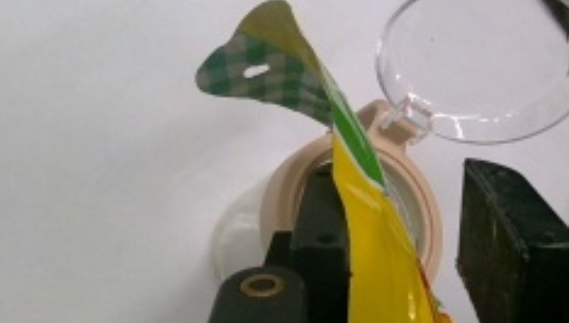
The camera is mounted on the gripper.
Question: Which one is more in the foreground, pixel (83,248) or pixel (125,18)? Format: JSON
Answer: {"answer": "pixel (83,248)"}

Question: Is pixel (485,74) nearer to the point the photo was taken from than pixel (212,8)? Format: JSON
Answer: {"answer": true}

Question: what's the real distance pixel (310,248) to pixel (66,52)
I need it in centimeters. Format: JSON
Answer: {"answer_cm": 24.3}

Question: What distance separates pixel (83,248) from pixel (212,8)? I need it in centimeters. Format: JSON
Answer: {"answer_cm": 15.6}

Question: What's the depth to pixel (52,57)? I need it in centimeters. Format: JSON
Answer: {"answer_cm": 28.1}

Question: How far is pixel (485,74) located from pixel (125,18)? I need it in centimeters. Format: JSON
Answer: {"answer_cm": 19.5}

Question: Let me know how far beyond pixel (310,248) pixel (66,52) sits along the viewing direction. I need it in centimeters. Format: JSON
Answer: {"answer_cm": 20.5}

